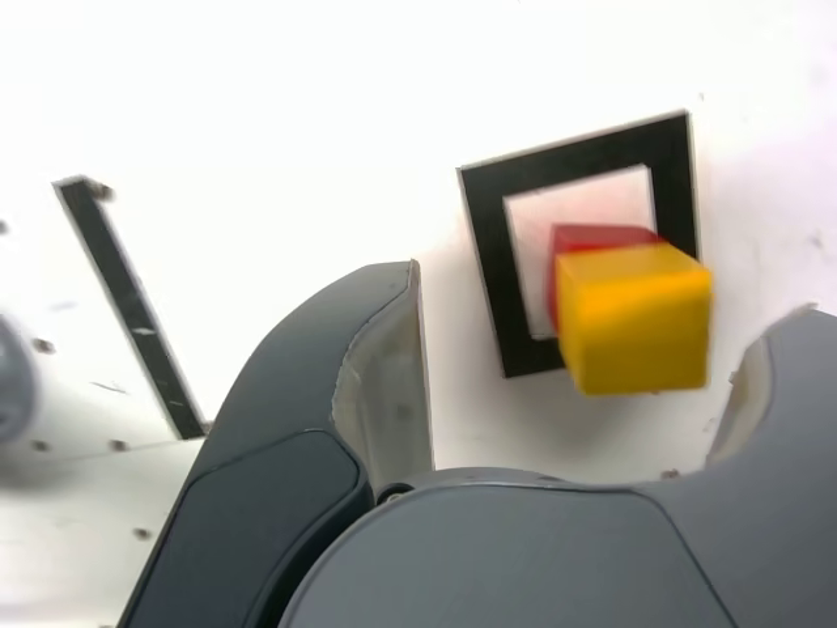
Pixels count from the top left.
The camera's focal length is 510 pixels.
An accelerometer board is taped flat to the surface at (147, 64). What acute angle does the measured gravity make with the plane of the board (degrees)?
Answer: 90
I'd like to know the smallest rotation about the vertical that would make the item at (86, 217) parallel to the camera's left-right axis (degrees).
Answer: 74
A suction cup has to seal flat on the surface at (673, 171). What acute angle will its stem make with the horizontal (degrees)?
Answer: 90
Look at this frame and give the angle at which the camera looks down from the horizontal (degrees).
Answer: 69
